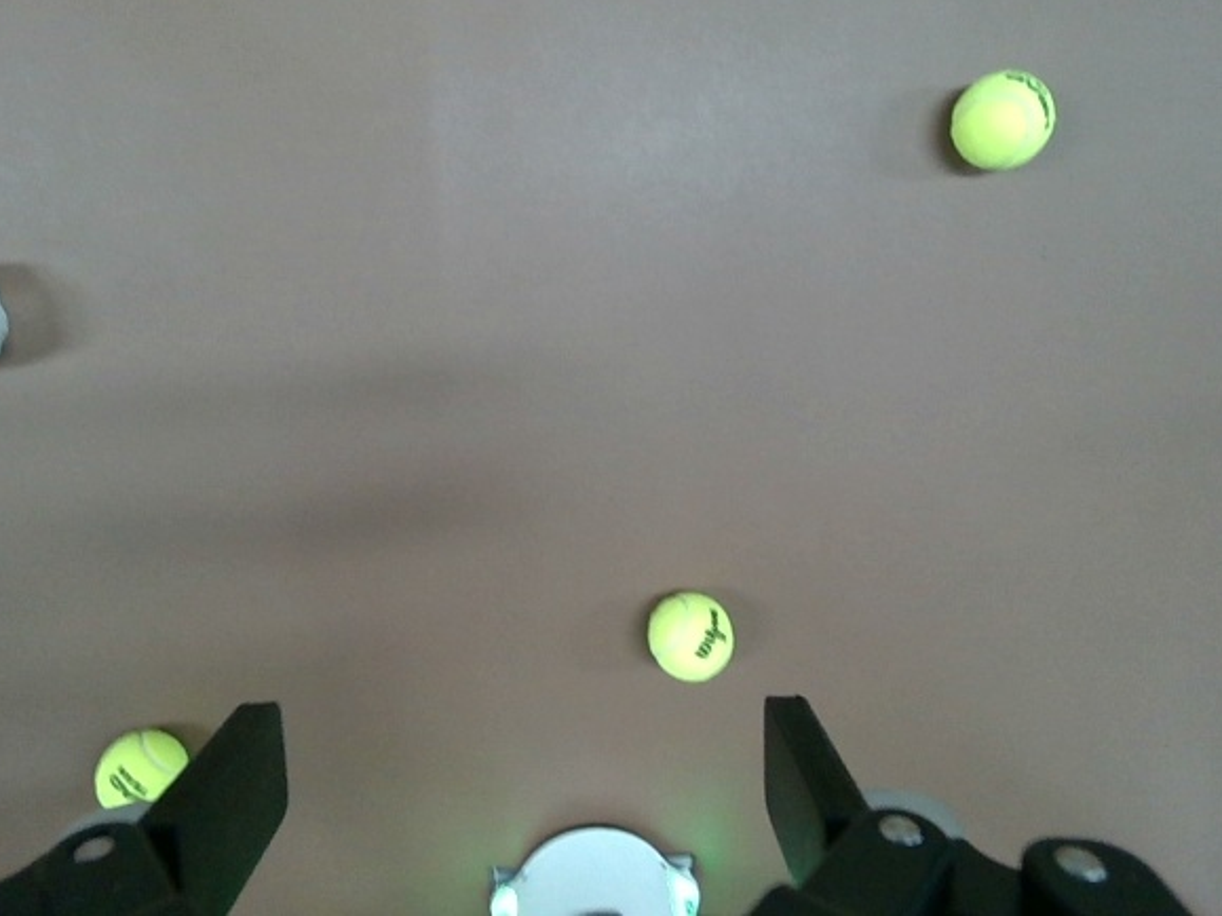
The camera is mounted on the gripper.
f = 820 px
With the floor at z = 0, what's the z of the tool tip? 48.5 cm
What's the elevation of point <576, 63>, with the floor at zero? 0.0 cm
